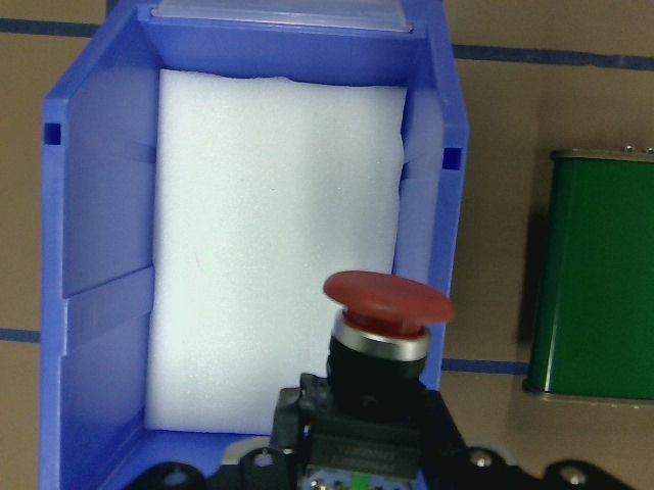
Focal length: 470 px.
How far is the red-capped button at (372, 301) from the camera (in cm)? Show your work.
Physical size ≈ 4.3 cm
Opposite edges: (325, 292), (451, 318)
Size in the image = √((451 - 325)² + (318 - 292)²) = 129 px
Depth = focal length × physical size / size in the image = 470 × 4.3 / 129 = 15.7 cm
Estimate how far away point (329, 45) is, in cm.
29.4
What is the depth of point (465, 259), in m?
0.367
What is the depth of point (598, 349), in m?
0.304
